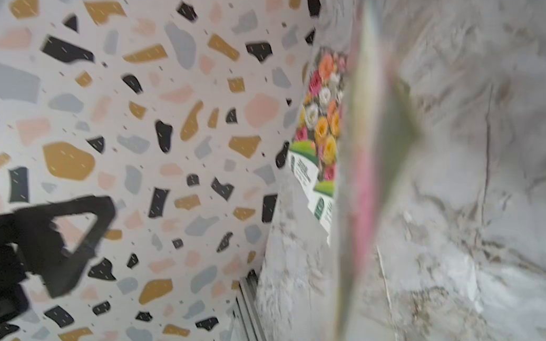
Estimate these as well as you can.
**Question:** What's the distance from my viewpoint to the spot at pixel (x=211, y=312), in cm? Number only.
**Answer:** 73

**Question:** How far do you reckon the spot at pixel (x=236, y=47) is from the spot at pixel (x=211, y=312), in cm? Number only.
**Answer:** 47

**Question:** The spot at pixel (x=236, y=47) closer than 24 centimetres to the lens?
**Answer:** No

